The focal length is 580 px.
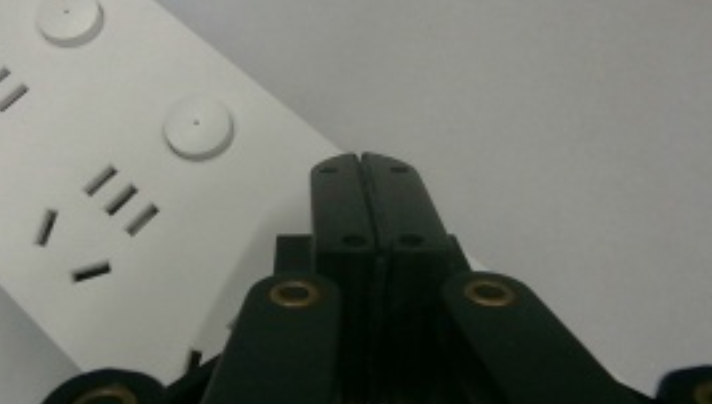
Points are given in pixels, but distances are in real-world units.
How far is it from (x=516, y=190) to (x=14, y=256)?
122 millimetres

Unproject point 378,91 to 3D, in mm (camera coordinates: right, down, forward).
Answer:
(6, -31, 166)

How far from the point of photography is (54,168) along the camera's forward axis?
11.9cm

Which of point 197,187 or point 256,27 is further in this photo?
point 256,27

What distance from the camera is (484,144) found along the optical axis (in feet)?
0.532

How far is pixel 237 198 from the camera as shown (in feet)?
0.393

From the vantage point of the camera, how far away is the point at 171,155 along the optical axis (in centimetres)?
12.2

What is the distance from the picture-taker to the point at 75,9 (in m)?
0.131

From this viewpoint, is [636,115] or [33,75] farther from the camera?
[636,115]

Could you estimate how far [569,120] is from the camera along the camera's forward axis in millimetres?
167

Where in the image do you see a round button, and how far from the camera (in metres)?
(197, 123), 0.123 metres

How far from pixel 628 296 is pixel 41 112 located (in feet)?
0.483

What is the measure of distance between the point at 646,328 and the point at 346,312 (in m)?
0.100

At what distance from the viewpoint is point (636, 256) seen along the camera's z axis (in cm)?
15.4

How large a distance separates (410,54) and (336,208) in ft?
0.304

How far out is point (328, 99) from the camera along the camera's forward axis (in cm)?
16.4

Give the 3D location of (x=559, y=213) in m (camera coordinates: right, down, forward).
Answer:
(0.054, 0.003, 0.156)
